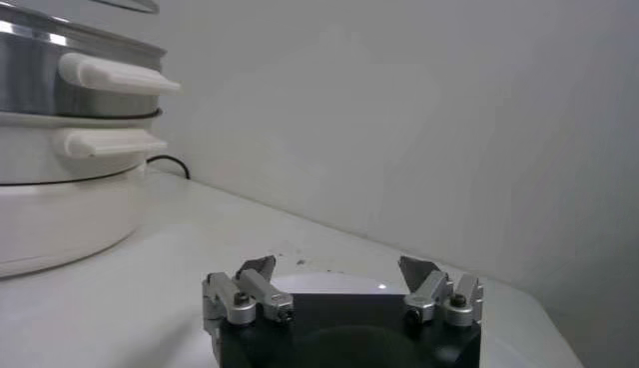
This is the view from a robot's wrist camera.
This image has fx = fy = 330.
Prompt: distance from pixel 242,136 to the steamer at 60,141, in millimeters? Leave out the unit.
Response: 347

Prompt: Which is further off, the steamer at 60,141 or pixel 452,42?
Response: pixel 452,42

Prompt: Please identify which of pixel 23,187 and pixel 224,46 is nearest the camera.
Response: pixel 23,187

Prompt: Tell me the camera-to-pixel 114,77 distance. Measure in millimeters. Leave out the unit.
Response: 244

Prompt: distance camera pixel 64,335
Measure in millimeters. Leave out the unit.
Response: 247

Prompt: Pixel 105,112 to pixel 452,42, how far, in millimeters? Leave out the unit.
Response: 440

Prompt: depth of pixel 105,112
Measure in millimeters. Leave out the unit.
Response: 285

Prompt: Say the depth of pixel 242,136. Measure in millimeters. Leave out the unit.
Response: 594

